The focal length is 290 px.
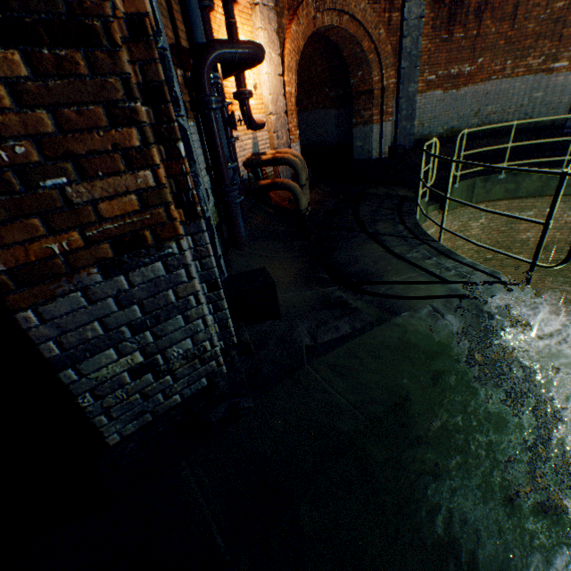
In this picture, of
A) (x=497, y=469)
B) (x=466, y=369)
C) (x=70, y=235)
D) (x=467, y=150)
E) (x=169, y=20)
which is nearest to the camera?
(x=70, y=235)

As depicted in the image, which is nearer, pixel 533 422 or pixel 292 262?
pixel 533 422

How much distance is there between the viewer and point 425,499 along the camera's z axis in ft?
5.97

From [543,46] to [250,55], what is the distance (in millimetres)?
10949

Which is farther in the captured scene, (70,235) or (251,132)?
(251,132)

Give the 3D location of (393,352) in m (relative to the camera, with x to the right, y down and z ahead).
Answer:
(1.03, 0.64, 2.72)

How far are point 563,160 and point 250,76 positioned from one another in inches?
353

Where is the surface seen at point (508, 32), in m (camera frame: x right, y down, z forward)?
(6.90, -7.81, 8.82)

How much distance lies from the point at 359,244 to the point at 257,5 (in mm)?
5246

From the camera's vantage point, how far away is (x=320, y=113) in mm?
11969

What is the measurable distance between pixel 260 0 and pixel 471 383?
759 cm

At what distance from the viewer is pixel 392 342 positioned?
2828mm

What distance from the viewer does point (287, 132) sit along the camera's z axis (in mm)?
7273

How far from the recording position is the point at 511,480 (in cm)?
185

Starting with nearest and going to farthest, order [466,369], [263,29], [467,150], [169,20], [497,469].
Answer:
[497,469] < [466,369] < [169,20] < [263,29] < [467,150]

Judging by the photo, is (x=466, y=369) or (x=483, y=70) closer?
(x=466, y=369)

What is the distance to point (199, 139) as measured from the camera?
407 cm

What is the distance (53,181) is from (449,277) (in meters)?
3.92

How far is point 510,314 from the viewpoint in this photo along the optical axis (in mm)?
3008

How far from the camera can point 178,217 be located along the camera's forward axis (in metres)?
1.86

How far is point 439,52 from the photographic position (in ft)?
29.9

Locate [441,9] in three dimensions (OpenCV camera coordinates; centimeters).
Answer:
(469, -831, 859)

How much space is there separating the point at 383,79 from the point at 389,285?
8563 millimetres
